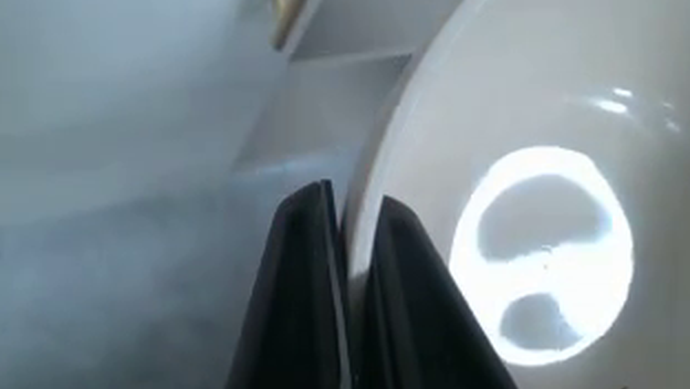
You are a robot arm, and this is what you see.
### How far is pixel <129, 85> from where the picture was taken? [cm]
55.0 cm

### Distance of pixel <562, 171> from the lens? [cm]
17.9 cm

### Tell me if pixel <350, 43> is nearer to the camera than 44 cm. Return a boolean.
false

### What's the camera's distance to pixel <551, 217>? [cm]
18.0 cm

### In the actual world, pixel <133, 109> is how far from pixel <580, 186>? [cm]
48.6 cm

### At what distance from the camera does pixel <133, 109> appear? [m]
0.601 m

